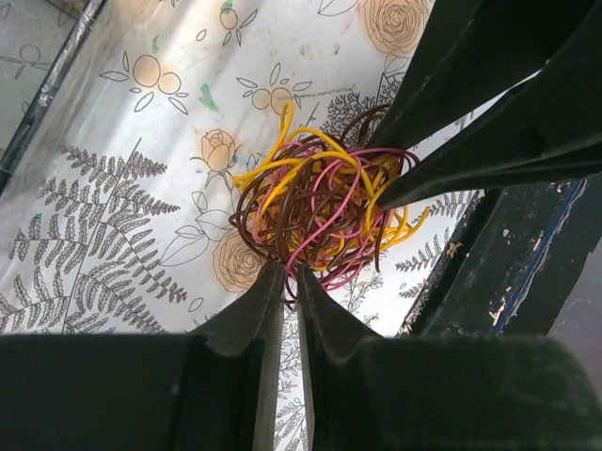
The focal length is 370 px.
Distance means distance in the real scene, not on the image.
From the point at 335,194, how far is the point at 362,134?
6.3cm

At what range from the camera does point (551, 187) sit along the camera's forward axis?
0.875 feet

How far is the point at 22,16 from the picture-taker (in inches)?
5.36

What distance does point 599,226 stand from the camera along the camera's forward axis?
292mm

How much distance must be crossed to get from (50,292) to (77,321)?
0.02 m

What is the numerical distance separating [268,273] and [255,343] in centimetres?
5.6

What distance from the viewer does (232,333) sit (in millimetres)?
79

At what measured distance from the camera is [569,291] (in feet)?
0.97

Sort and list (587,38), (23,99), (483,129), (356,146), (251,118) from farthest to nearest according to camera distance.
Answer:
(356,146) → (251,118) → (23,99) → (483,129) → (587,38)

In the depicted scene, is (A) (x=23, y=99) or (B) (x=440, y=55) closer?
(B) (x=440, y=55)

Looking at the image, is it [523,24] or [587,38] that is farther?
[523,24]

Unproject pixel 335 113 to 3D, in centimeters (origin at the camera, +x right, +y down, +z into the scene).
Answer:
(2.1, -6.0, 19.0)

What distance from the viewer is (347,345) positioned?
0.235ft

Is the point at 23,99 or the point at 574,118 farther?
the point at 23,99

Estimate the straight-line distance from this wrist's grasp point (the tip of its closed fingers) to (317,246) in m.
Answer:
0.02

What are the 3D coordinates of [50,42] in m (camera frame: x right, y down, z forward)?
(-0.094, -0.072, 0.141)

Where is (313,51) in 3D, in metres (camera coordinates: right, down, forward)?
(0.010, -0.087, 0.179)

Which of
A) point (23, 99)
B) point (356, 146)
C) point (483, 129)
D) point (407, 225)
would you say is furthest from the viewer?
point (407, 225)

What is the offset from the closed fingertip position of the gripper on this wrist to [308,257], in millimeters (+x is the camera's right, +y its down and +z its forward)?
(7, -6, 8)

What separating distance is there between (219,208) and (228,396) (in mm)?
135

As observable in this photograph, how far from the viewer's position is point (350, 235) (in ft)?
0.51

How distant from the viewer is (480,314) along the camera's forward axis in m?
0.27

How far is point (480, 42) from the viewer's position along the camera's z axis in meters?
0.10

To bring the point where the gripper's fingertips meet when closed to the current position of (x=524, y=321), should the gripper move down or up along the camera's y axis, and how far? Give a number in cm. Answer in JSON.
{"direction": "down", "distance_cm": 5.4}

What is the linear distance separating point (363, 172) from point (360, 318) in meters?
0.11

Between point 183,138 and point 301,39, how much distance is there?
2.89 inches

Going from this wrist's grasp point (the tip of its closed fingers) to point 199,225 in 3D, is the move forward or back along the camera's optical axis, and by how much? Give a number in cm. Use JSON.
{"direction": "forward", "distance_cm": 2.8}
